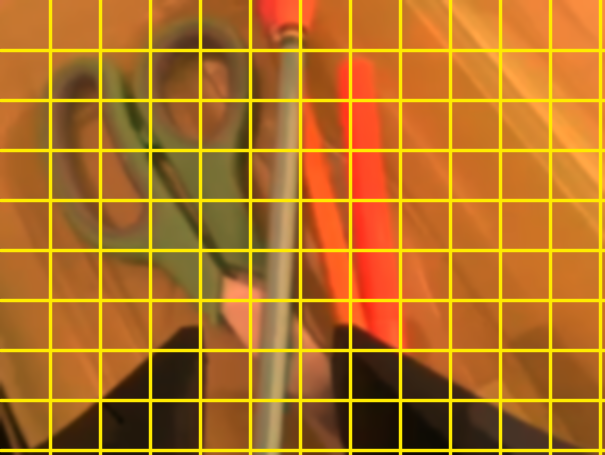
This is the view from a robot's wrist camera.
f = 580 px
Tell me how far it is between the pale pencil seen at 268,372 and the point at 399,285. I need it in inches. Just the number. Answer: 1.9
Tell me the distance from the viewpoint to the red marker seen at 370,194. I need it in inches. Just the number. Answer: 6.7
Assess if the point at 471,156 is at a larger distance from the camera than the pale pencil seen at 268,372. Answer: yes
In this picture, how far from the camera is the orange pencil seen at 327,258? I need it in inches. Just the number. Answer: 6.5
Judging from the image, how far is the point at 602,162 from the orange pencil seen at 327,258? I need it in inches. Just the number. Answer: 3.2
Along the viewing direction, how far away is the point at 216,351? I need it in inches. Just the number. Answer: 6.8
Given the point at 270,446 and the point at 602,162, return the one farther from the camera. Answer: point at 602,162
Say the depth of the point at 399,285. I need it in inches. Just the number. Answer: 6.8
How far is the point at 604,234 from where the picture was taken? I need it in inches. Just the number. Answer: 6.7
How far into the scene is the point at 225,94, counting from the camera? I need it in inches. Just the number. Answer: 7.6
